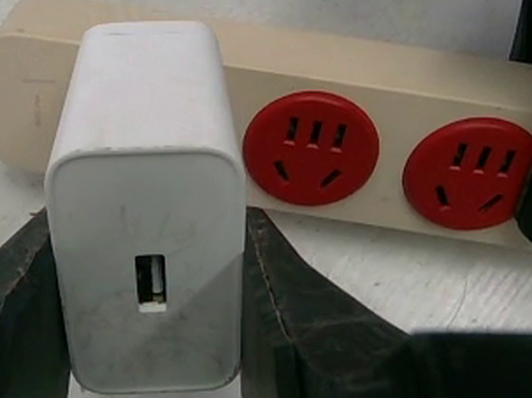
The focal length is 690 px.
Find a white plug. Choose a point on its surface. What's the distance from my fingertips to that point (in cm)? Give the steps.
Where the fingertips would meet: pixel (160, 222), depth ≈ 14.9 cm
White plug: pixel (146, 172), depth ≈ 10.7 cm
Ahead = object depth - fingertip depth = 10.7 - 14.9 = -4.2 cm
Right of the fingertips ≈ -0.1 cm
Down from the fingertips ≈ -1.2 cm
Total distance = sqrt(ahead^2 + right^2 + down^2) = sqrt((-4.2)^2 + (-0.1)^2 + (-1.2)^2) = 4.4 cm
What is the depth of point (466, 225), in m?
0.20
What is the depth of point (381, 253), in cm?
21.7
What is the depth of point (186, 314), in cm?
11.8
